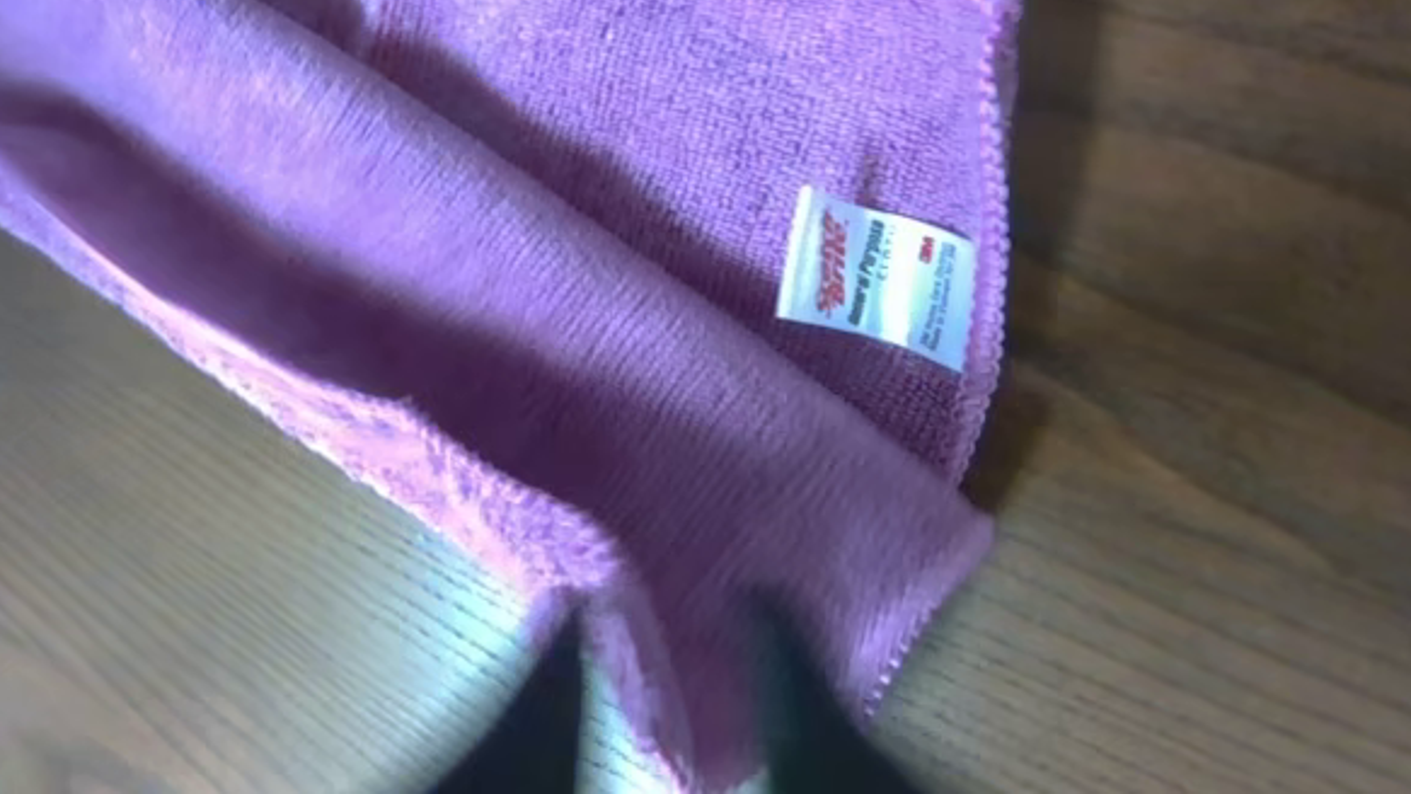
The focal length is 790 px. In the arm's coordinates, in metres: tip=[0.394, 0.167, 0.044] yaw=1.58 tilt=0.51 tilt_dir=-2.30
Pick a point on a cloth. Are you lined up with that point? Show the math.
Cloth: at (415, 151)
Where the gripper would land: (736, 563)
Gap right in the image ~ -0.064 m
Gap up in the image ~ 0.068 m
Image right, in the arm's axes = (cos(yaw), sin(yaw)) = (cos(1.58), sin(1.58)) = (-0.009, 1.000)
Image up, in the arm's axes = (-sin(yaw), cos(yaw)) = (-1.000, -0.009)
Move = gap right * image right + gap up * image up = -0.064 * (-0.009, 1.000) + 0.068 * (-1.000, -0.009) = (-0.067, -0.065) m
New position = tip + move = (0.394, 0.167) + (-0.067, -0.065) = (0.327, 0.102) m
Length of the move = sqrt((-0.067)**2 + (-0.065)**2) = 0.093 m
Lined up (within 0.02 m)? 0.093 >= 0.02, so no
